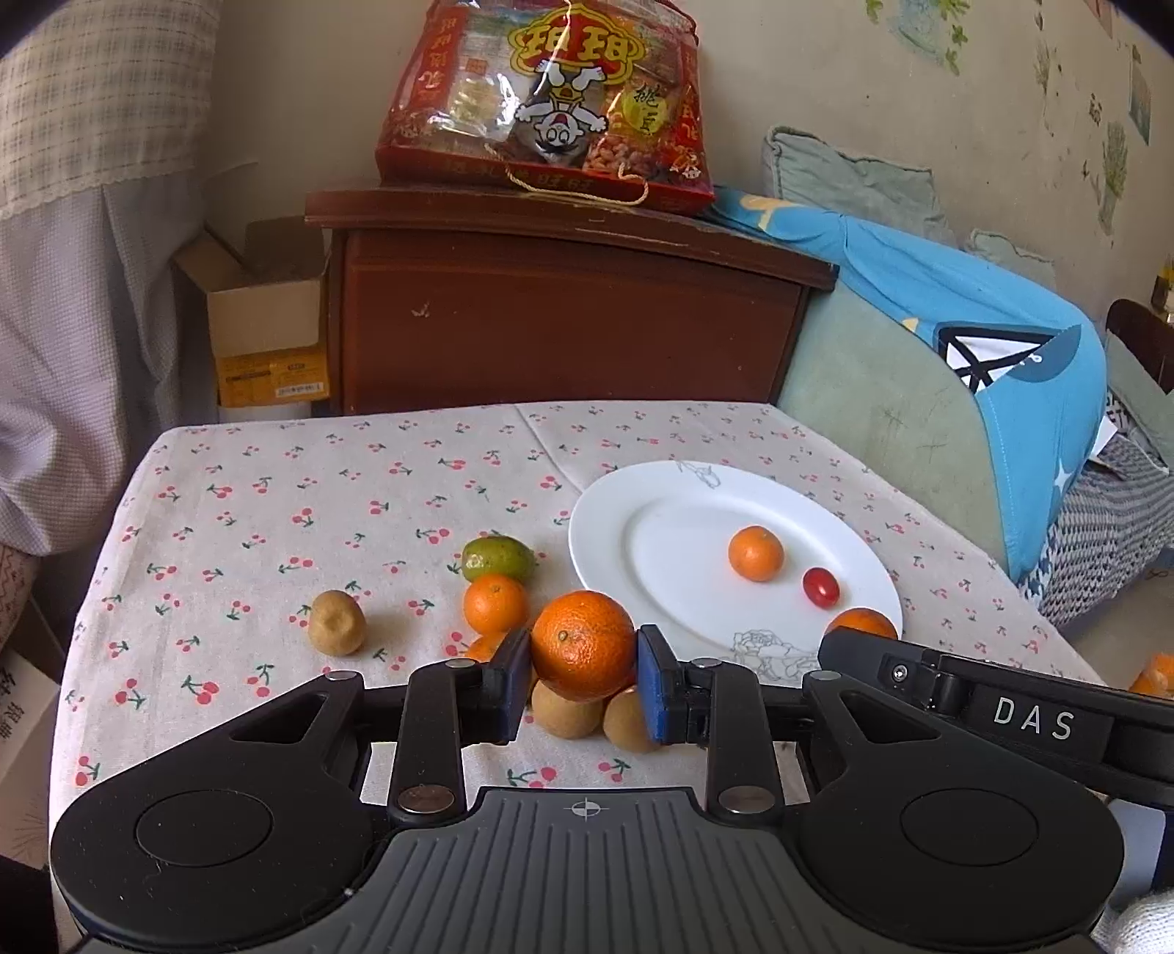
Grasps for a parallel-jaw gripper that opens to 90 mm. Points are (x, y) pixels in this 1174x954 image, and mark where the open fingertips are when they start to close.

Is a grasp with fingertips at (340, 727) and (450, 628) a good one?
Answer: No

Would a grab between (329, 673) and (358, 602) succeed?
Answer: Yes

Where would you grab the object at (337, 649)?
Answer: [[288, 644], [390, 626]]

